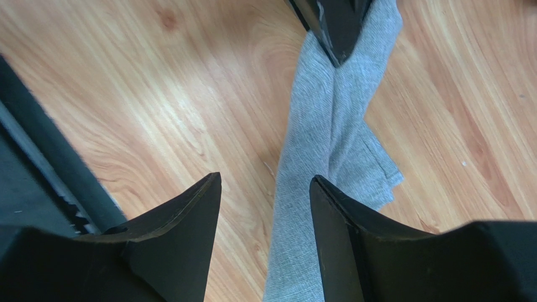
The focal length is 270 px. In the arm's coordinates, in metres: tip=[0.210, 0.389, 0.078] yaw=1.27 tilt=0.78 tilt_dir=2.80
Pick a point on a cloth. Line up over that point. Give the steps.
Cloth: pixel (332, 149)
Where the gripper would land: (262, 163)
Error right in the image ≈ 0.052 m
Error up in the image ≈ 0.012 m
Image right, in the arm's axes = (cos(yaw), sin(yaw)) = (cos(1.27), sin(1.27)) = (0.296, 0.955)
Image up, in the arm's axes = (-sin(yaw), cos(yaw)) = (-0.955, 0.296)
Move = error right · image right + error up · image up = 0.052 · (0.296, 0.955) + 0.012 · (-0.955, 0.296) = (0.004, 0.053) m
Target = tip + move = (0.210, 0.389) + (0.004, 0.053) = (0.214, 0.442) m
Length of the move = √(0.004² + 0.053²) = 0.053 m
Lined up already (within 0.02 m)? 0.053 ≥ 0.02, so no
